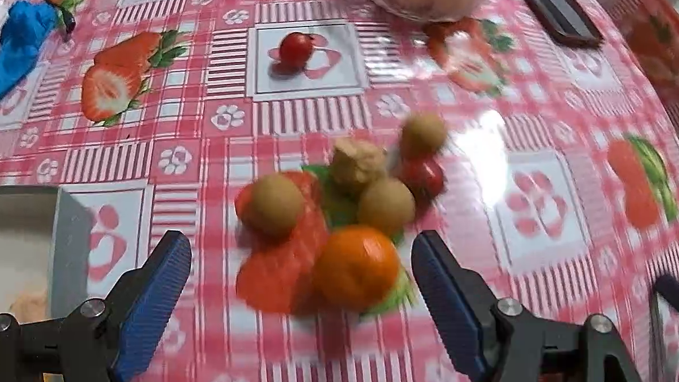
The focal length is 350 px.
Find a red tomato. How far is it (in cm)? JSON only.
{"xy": [297, 46], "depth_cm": 21.0}
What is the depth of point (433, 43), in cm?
23.3
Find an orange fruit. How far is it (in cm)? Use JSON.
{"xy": [354, 274], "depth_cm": 12.8}
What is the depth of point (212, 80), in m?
0.218
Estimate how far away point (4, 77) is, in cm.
22.4
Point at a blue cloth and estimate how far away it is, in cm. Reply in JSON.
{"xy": [29, 22], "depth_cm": 23.0}
